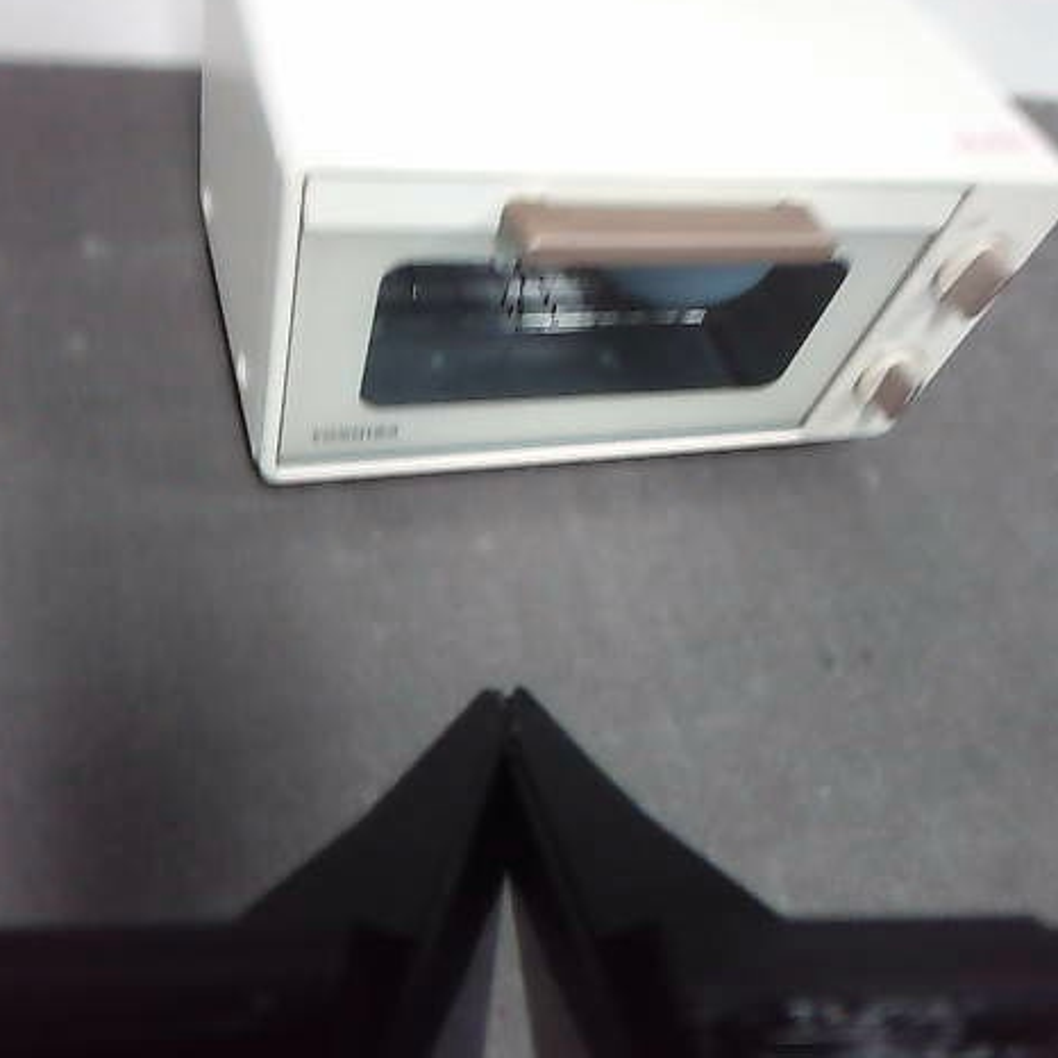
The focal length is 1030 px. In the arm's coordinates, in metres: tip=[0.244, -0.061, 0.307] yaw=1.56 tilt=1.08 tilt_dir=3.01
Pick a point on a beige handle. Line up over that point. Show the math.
Beige handle: pixel (548, 234)
Going straight down, the gripper lands: below the picture
Error right in the picture: about 0.037 m
Error up in the picture: about 0.254 m
Picture right, in the arm's axes = (cos(yaw), sin(yaw)) = (cos(1.56), sin(1.56)) = (0.011, 1.000)
Picture up, in the arm's axes = (-sin(yaw), cos(yaw)) = (-1.000, 0.011)
Move = error right * picture right + error up * picture up = 0.037 * (0.011, 1.000) + 0.254 * (-1.000, 0.011) = (-0.254, 0.040) m
Target = tip + move = (0.244, -0.061) + (-0.254, 0.040) = (-0.010, -0.021) m
Length of the move = sqrt((-0.254)^2 + 0.040^2) = 0.257 m
Already lined up (within 0.02 m)? 0.257 >= 0.02, so no
